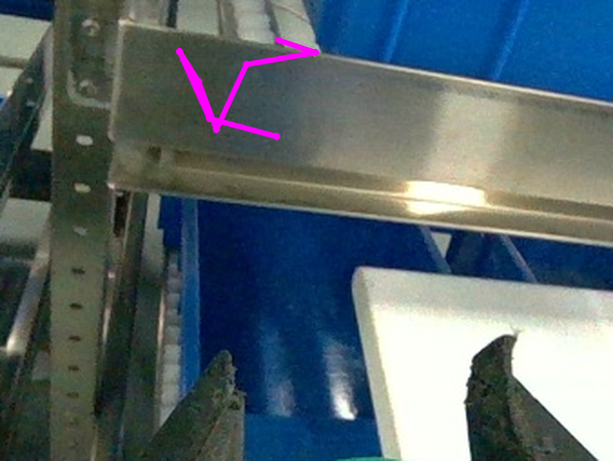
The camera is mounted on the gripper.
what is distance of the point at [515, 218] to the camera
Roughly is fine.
18in
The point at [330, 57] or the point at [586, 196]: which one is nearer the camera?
the point at [330, 57]
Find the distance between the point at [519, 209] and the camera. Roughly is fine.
18in
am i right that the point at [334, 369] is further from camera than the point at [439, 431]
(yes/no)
yes
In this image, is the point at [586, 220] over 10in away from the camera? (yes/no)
yes
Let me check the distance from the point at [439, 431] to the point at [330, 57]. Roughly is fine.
9in
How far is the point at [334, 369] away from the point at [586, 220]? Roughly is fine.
22in
